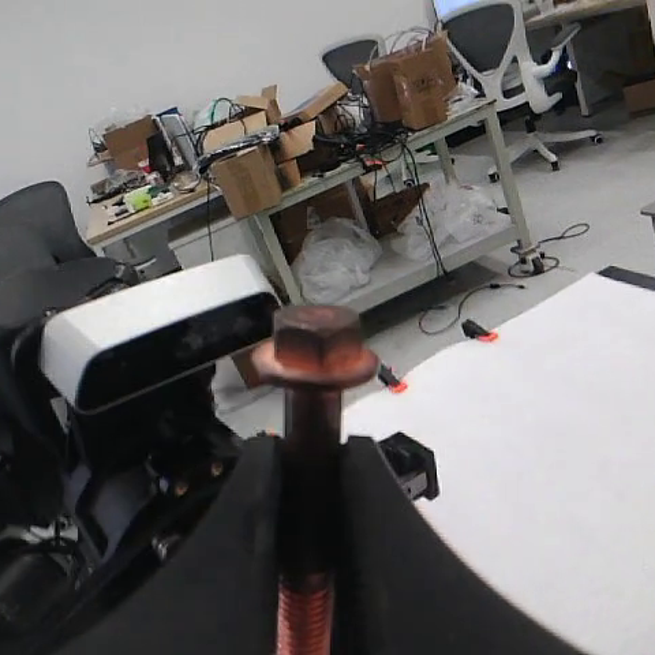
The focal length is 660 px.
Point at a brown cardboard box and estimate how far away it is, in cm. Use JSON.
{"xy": [244, 176], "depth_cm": 215.5}
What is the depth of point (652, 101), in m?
3.33
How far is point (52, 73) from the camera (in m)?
3.37
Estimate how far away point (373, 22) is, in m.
3.71
